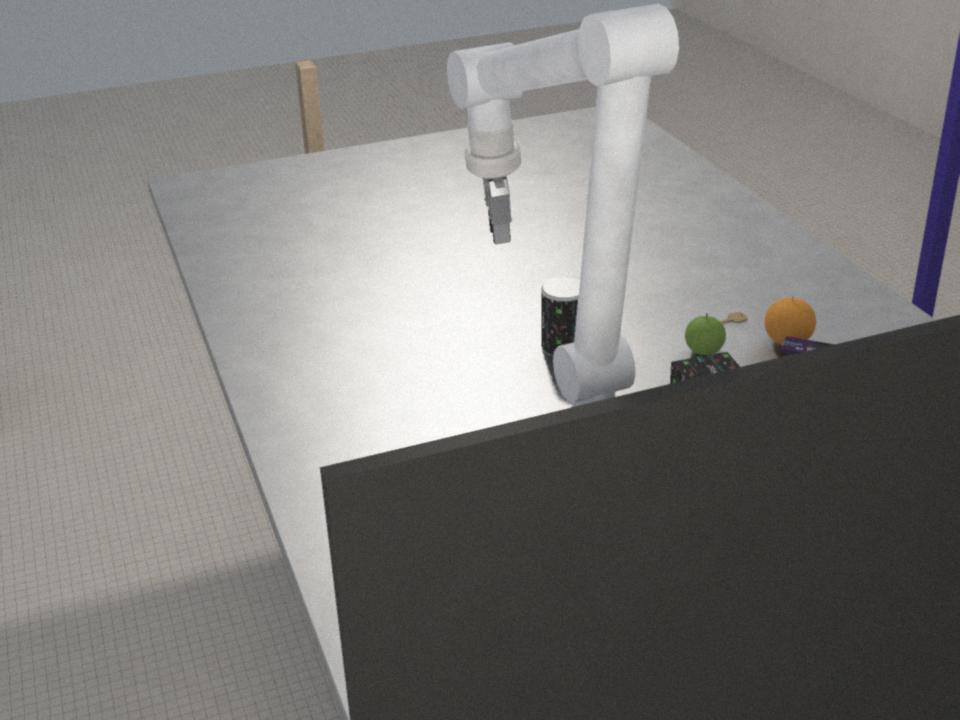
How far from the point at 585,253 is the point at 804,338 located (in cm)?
58.0

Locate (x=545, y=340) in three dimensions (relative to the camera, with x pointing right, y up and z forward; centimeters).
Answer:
(10.4, 3.1, 194.3)

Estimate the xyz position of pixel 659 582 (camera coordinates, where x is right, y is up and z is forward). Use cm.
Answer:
(18.3, -22.7, 125.4)

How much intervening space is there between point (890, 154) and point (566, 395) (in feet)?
11.89

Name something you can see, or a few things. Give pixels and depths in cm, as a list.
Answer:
- can (558, 312): 190.0 cm

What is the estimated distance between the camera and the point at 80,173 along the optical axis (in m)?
4.89

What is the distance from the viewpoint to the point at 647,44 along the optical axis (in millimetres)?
1309

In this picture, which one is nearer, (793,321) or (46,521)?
(793,321)

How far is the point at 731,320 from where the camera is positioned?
2030 mm

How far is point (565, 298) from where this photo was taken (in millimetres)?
1888

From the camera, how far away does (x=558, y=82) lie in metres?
1.47

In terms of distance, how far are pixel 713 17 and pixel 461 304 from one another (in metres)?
4.68

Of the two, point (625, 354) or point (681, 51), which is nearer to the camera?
point (625, 354)

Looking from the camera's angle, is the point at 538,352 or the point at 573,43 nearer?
the point at 573,43

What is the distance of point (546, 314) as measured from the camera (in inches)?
75.44

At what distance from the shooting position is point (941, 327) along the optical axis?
1.23 meters

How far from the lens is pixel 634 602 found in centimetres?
125.6

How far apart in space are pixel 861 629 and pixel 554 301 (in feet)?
2.30
